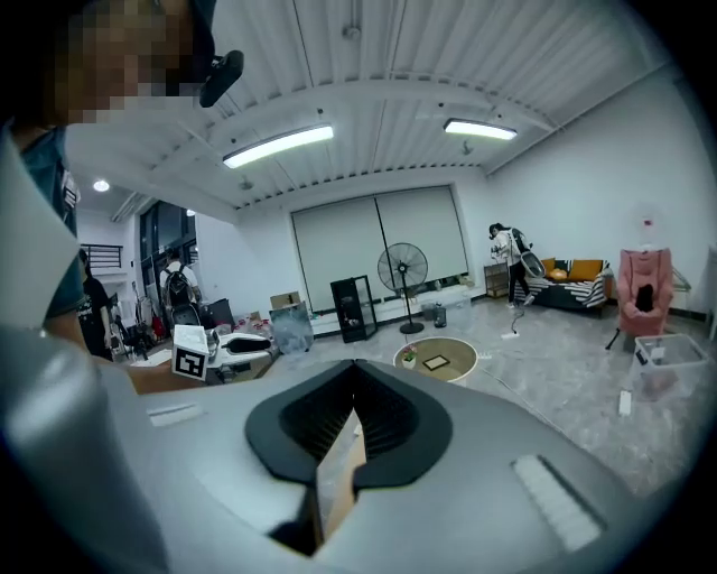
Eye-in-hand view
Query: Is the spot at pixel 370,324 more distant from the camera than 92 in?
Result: Yep.
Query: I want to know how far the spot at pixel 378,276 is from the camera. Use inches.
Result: 134.6 in.
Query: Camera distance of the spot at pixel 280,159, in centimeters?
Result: 198.9 cm.
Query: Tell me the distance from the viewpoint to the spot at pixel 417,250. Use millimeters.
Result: 2482 mm.
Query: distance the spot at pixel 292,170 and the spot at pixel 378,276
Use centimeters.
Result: 245.6 cm.
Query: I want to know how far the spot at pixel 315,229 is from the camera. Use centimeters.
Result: 334.4 cm.
